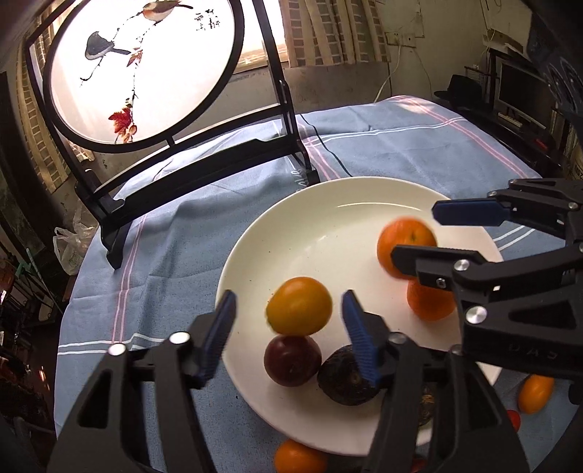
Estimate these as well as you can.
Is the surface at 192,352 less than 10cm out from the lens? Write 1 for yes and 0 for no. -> 1
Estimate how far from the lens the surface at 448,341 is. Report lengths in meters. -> Estimated at 0.130m.
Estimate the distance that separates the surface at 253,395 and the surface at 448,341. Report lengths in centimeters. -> Estimated: 15.1cm.
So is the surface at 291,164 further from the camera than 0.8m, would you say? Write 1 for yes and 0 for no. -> 0
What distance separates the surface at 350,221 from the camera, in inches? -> That's 9.1in.
